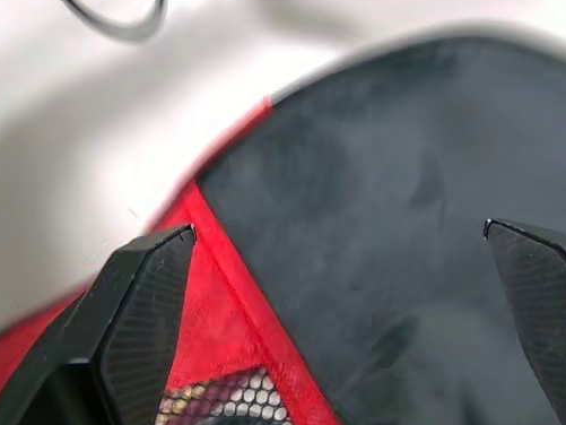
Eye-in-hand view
Estimate the distance between the camera and the point at <29, 96>.
Options: 11.6 cm | 46.4 cm | 29.2 cm | 18.4 cm
Answer: 29.2 cm
What distance is there between the point at <438, 124> and the point at <174, 36>?
Options: 25.9 cm | 18.1 cm
Answer: 18.1 cm
Give me the range from the camera to the point at <262, 274>.
Options: 10.7 cm | 17.5 cm
Answer: 17.5 cm
I need the depth offset of the point at <12, 110> relative to the point at <438, 124>, please.
Options: 18.8 cm | 10.1 cm
Answer: 10.1 cm
How far is the point at <330, 292> from where the picture was taken?
Options: 5.6 cm | 9.6 cm | 16.5 cm
Answer: 16.5 cm
Figure out whether the point at <451, 158> or the point at <174, 36> is nearer the camera.
Options: the point at <451, 158> | the point at <174, 36>
Answer: the point at <451, 158>
Distance from the point at <330, 292> to the point at <29, 96>?
Options: 35.4 cm | 24.7 cm
Answer: 24.7 cm
I'd like to know the distance between the point at <451, 158> and the point at <262, 274>.
Options: 8.9 cm | 1.6 cm | 2.9 cm | 5.1 cm
Answer: 8.9 cm
